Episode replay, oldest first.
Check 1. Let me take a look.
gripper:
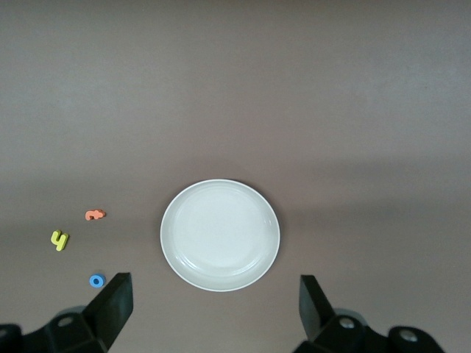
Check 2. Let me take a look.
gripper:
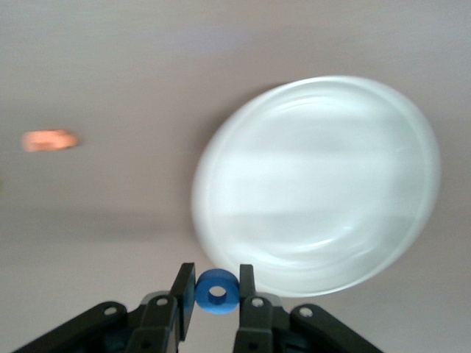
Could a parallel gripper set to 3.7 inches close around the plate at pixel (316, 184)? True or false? False.
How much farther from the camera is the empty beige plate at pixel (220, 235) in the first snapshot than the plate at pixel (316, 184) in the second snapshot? 9.5 inches.
